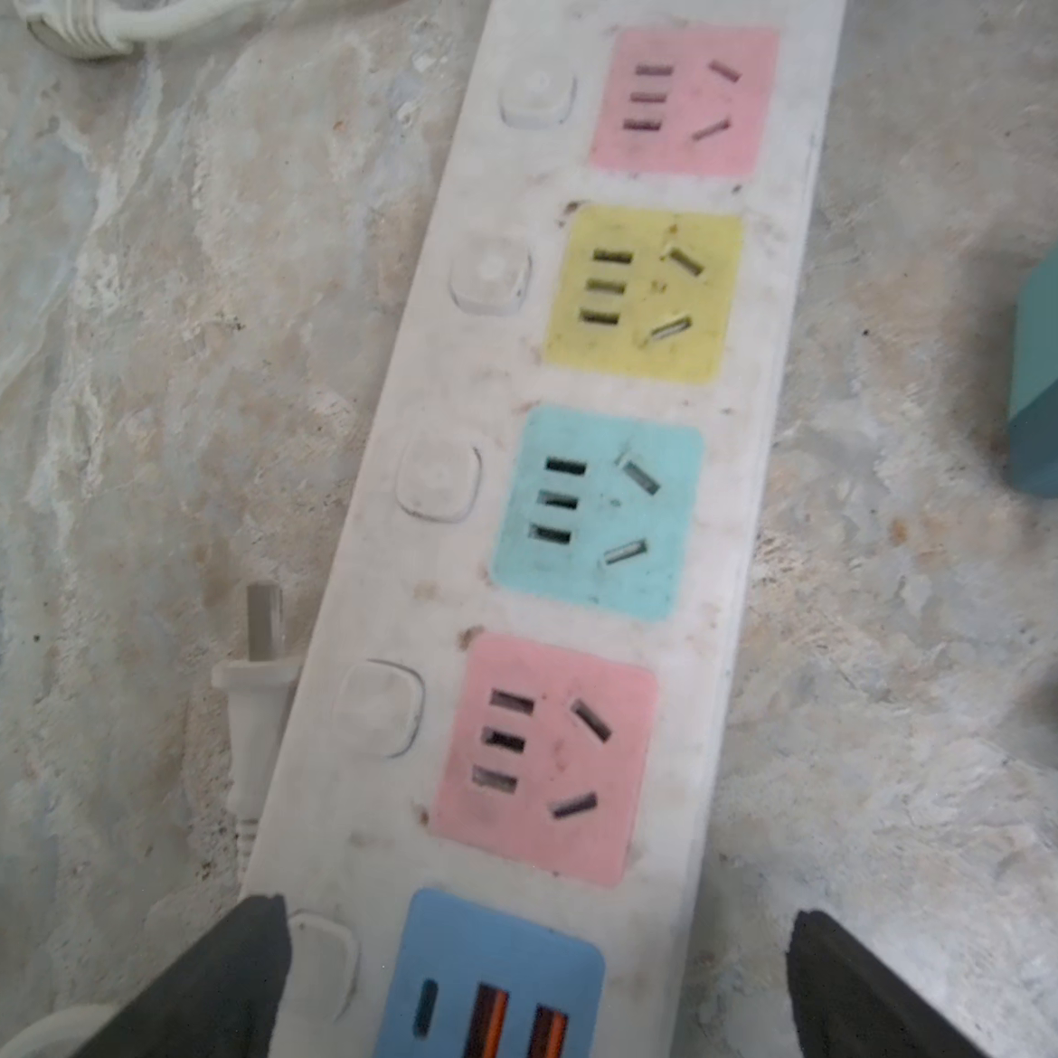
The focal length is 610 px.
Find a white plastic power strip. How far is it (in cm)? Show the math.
Location: (348, 849)
Opposite edges: (350, 508), (747, 574)
Apparent size = sqrt((747 - 350)**2 + (574 - 508)**2) = 402 px
Actual size ~ 8.1 cm
Distance = focal length * actual size / apparent size = 610 * 8.1 / 402 = 12.3 cm
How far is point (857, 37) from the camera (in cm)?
15.4
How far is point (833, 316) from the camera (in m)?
0.141
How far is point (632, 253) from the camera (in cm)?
12.7
